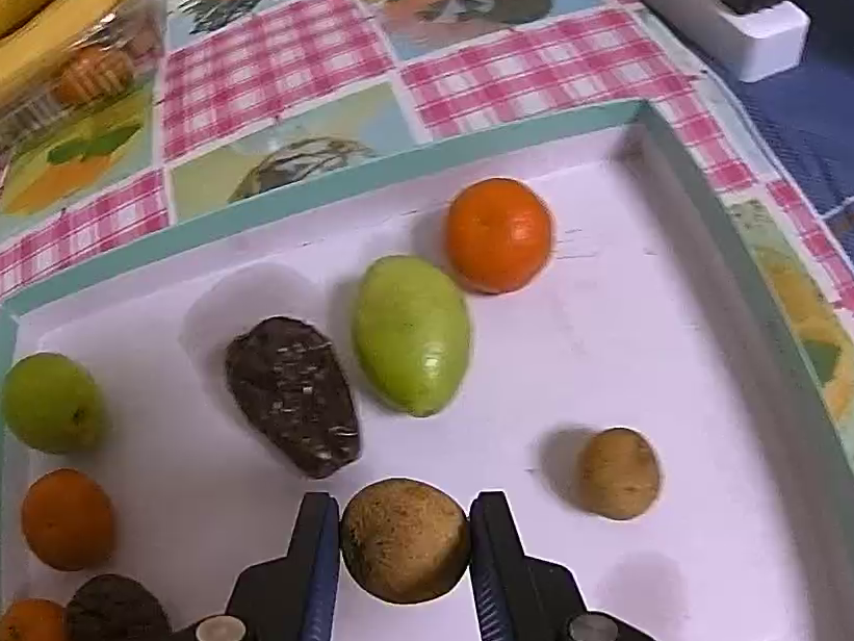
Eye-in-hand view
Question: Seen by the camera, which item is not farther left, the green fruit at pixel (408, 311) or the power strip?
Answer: The power strip.

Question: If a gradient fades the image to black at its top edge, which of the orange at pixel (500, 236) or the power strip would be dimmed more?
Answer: The power strip.

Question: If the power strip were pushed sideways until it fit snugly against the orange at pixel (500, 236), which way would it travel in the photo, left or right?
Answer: Left.

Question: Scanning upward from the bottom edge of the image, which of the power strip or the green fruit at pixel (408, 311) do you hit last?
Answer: The power strip.

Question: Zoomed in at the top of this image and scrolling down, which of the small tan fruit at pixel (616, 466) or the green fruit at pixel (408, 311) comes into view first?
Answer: The green fruit.

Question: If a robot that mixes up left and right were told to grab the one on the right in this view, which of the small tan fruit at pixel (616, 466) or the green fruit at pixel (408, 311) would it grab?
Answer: The green fruit.

